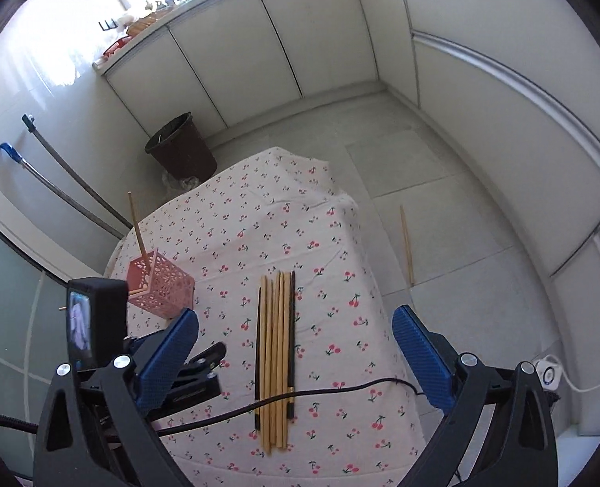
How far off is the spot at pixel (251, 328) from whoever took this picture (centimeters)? 31.5 centimeters
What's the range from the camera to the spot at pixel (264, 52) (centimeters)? 80.6 centimeters
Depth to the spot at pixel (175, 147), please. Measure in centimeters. 84.1 centimeters
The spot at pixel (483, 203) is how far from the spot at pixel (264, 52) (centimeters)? 102.4 centimeters
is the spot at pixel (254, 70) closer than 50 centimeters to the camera No
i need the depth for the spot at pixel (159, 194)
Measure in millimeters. 1028 millimeters
